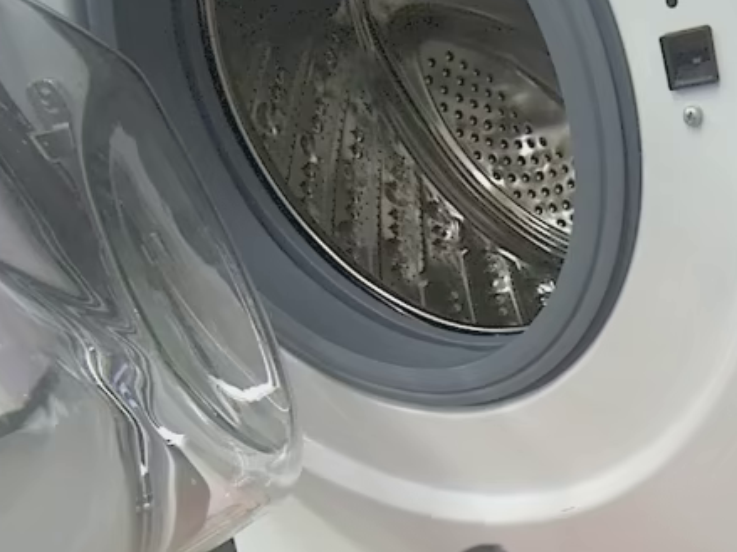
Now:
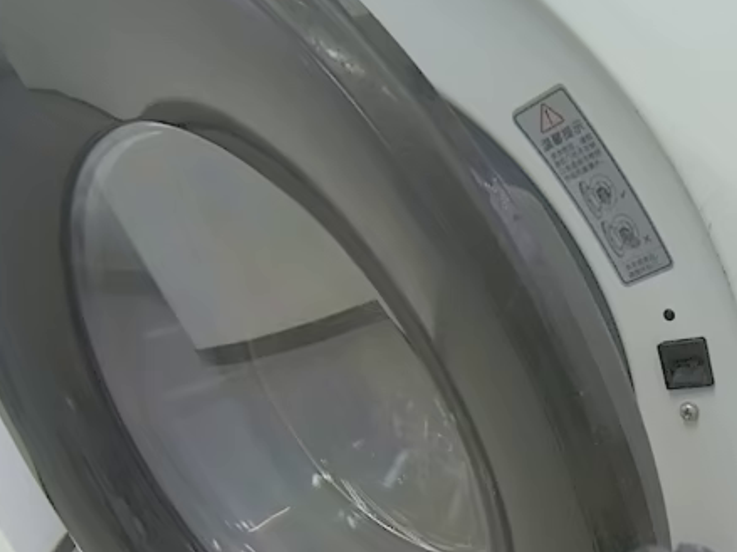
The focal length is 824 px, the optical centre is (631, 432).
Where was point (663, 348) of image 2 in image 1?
[666, 41]
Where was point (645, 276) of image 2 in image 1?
out of view
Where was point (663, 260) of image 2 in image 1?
out of view
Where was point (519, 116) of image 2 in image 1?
out of view
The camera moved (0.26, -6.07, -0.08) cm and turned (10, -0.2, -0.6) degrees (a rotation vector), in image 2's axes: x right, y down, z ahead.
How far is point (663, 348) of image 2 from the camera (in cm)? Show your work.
In image 1: (666, 41)
Lens distortion: small
Corrected for the turn = (666, 41) rotated by (-10, 0.2, 0.6) degrees = (670, 206)
Shift in y = 206 - 348 = -142 px
Pixels from centre = 206 - 432 = -226 px
Depth = (focal length × move down - pixels from centre × move ahead) / shift = (824 × (-6.07) - (-226) × (-0.08)) / (-142) = (-5001.68 - 18.08) / (-142) = -5019.76 / (-142) = 35.4 cm
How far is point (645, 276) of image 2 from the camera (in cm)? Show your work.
In image 1: out of view, so can't triangulate
Depth by eye ≈ 34.1 cm
